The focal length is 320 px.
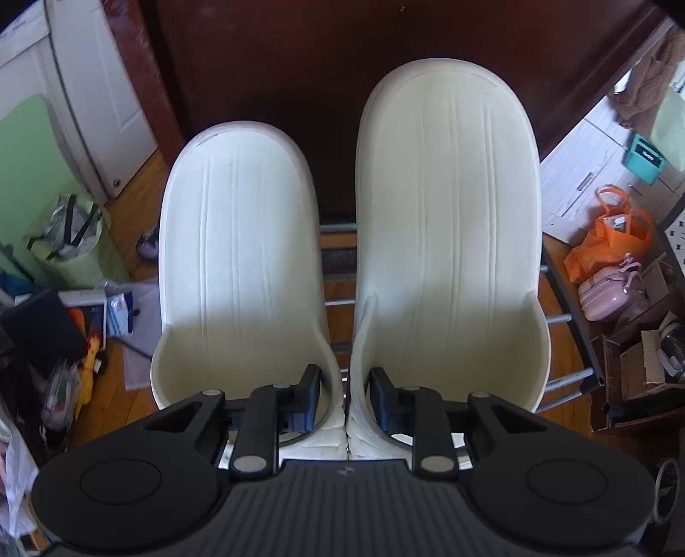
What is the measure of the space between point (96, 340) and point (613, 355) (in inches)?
62.43

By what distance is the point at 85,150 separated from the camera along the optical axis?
2.345ft

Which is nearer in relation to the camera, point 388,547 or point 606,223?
point 388,547

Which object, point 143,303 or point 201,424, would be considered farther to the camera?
point 143,303

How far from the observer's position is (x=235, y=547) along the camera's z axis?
32 mm

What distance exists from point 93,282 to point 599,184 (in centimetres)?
159.6

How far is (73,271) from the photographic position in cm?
51.8

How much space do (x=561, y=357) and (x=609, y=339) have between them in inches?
9.17

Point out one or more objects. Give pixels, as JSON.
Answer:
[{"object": "green bin", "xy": [69, 244]}, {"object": "metal shoe rack", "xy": [561, 381]}]

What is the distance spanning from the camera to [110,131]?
77.7cm

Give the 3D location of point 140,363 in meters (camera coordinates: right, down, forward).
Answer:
(-0.526, 0.187, 0.691)

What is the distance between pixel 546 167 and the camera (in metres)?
0.942

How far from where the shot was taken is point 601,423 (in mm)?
726

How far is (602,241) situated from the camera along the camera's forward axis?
87.3 cm

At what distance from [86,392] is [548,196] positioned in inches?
64.21

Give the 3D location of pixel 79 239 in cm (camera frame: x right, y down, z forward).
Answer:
(-60.7, -11.9, 53.9)

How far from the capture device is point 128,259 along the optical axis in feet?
2.709

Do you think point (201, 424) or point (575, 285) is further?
point (575, 285)
